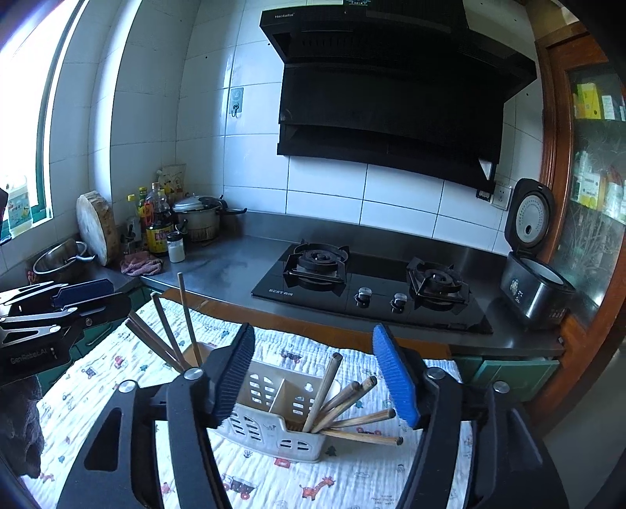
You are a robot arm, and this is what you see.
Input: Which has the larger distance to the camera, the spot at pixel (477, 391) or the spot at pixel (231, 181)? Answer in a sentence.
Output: I'd go with the spot at pixel (231, 181).
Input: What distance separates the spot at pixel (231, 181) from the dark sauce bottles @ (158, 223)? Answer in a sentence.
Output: That's roughly 41.1 centimetres.
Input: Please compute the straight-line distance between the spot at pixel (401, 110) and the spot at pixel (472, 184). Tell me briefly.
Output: Just about 40.0 centimetres.
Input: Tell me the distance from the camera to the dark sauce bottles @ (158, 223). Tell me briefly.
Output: 80.3 centimetres.
